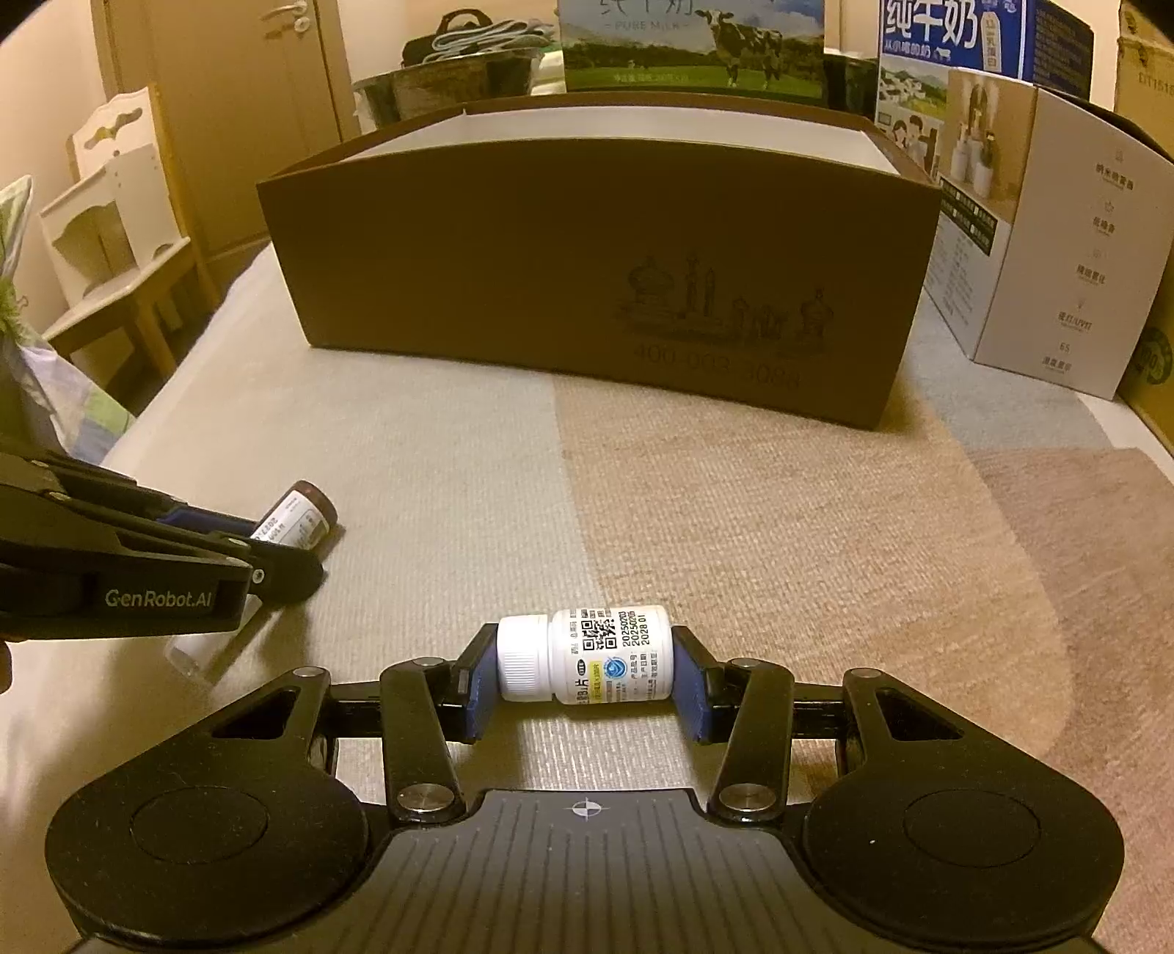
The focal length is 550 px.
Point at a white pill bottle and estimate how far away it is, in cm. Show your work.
Location: (580, 657)
Edge pixels: (582, 608), (587, 704)
Apparent size = sqrt((587 - 582)**2 + (704 - 608)**2) = 96 px
Physical size ~ 2.3 cm
Distance from the camera = focal length * physical size / apparent size = 550 * 2.3 / 96 = 13.2 cm
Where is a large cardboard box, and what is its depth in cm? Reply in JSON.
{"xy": [666, 240], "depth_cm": 19.8}
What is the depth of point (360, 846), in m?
0.05
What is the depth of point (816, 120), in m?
0.31
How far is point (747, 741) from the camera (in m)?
0.07
